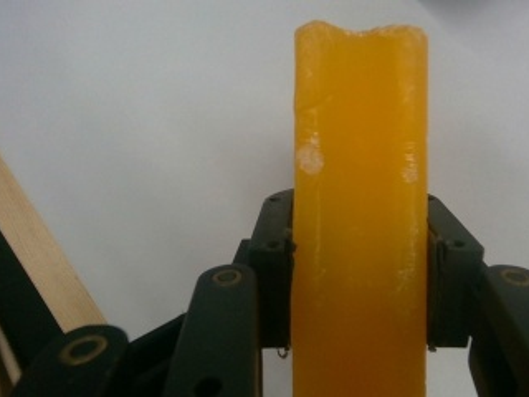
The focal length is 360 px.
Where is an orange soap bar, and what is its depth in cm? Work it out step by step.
Pixel: (359, 212)
Opposite edges: (295, 209), (425, 209)
Span in pixels = 425 − 295 = 130 px
Actual span ≈ 3.0 cm
Distance from the camera = focal length × actual span ÷ span in pixels = 360 × 3.0 ÷ 130 = 8.3 cm
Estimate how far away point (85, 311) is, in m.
0.183
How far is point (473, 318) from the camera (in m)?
0.074
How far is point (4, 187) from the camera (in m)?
0.189
